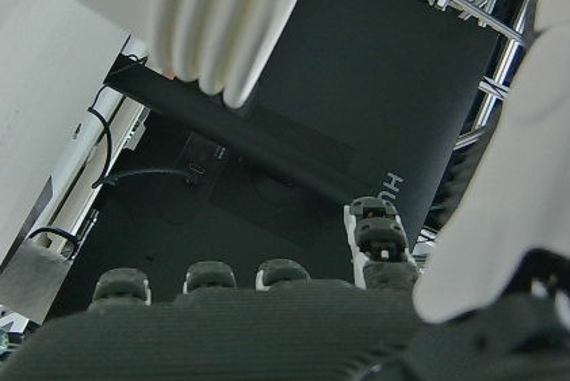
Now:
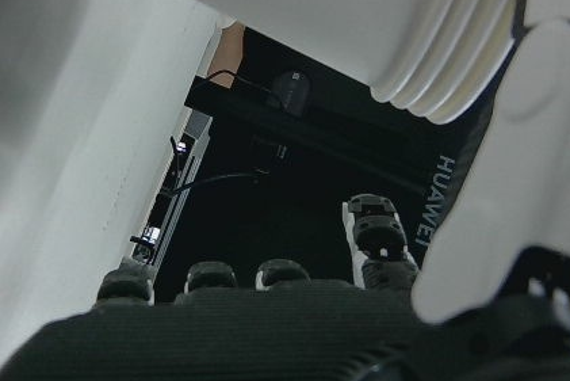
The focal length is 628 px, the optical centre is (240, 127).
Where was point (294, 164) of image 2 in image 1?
[230, 166]
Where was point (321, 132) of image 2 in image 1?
[257, 132]
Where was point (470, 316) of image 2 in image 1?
on the gripper
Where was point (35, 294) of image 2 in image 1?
out of view
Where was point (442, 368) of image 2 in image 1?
on the gripper
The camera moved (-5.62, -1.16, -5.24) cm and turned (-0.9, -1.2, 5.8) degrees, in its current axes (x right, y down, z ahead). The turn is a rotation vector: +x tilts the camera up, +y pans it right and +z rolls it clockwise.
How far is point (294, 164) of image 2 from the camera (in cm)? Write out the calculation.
Same point in image 1: (230, 166)
Lens distortion: small
Without the rotation = (230, 166) rotated by (0.9, 1.2, -5.8) degrees = (247, 156)
Parallax in x = 247 - 294 = -47 px
Pixels from centre = 247 - 240 = 7 px
Depth = (focal length * move right - pixels from centre * move ahead) / parallax = (628 * (-5.62) - 7 * (-5.24)) / (-47) = (-3529.36 - (-36.68)) / (-47) = -3492.68 / (-47) = 74.3 cm
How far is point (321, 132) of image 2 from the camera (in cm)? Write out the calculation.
Same point in image 1: (257, 132)
Lens distortion: small
Without the rotation = (257, 132) rotated by (0.9, 1.2, -5.8) degrees = (270, 120)
Parallax in x = 270 - 321 = -51 px
Pixels from centre = 270 - 240 = 30 px
Depth = (focal length * move right - pixels from centre * move ahead) / parallax = (628 * (-5.62) - 30 * (-5.24)) / (-51) = (-3529.36 - (-157.2)) / (-51) = -3372.16 / (-51) = 66.1 cm
